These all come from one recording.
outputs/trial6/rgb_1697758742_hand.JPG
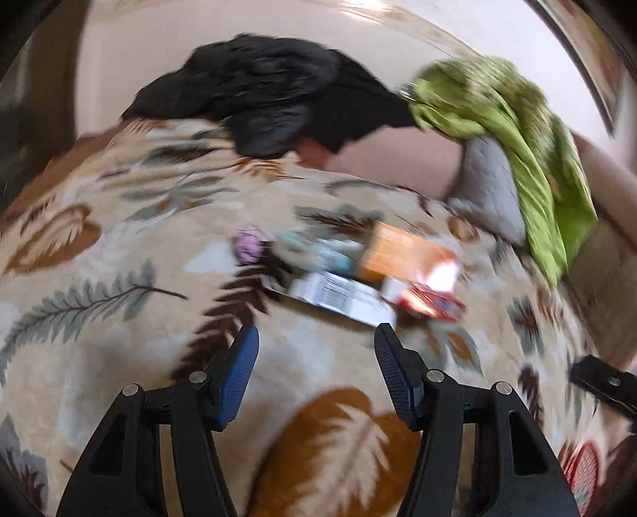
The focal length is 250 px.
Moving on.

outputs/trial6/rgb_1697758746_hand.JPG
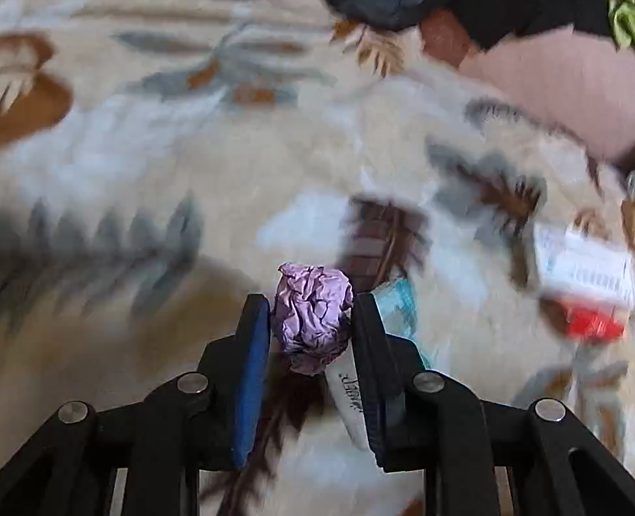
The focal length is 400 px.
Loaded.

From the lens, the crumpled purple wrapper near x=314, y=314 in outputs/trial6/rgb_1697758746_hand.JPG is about 107 mm away.
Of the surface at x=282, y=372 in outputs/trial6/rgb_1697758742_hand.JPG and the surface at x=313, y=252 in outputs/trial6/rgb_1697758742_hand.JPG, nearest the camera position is the surface at x=282, y=372 in outputs/trial6/rgb_1697758742_hand.JPG.
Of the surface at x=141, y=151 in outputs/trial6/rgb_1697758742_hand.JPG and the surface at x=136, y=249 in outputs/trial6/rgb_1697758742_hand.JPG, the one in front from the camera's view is the surface at x=136, y=249 in outputs/trial6/rgb_1697758742_hand.JPG.
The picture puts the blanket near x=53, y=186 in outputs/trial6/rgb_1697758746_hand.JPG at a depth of 166 mm.
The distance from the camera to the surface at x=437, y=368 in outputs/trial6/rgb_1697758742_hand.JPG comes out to 203 mm.
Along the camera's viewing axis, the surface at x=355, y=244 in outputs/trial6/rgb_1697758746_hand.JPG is 223 mm out.
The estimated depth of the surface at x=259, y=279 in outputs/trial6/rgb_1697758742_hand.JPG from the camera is 228 mm.
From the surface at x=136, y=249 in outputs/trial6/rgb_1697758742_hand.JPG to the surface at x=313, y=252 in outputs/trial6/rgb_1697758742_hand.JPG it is 169 mm.
